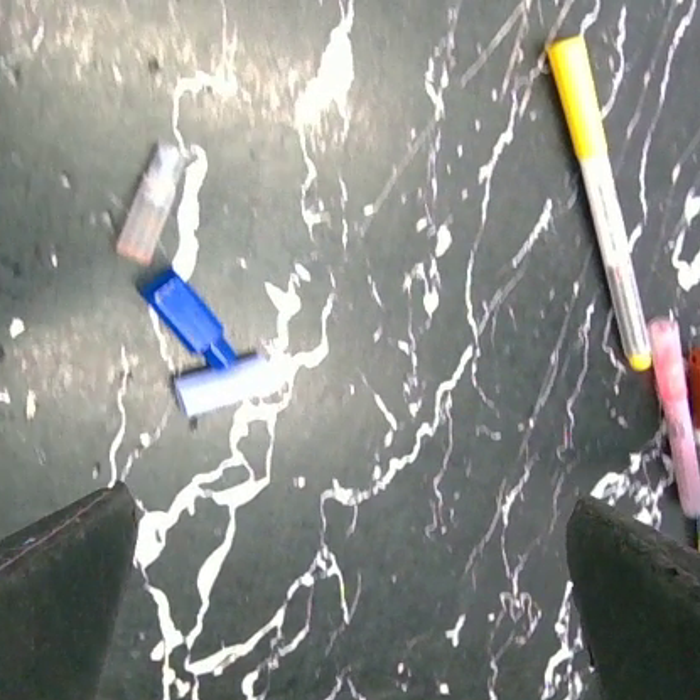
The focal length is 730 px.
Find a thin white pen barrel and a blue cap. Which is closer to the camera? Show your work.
Thin white pen barrel: pixel (609, 228), depth ≈ 27.8 cm
Blue cap: pixel (172, 299), depth ≈ 21.3 cm
Comparison: 21.3 < 27.8
Answer: blue cap
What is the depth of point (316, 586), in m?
0.294
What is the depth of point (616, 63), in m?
0.263
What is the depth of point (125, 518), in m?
0.146
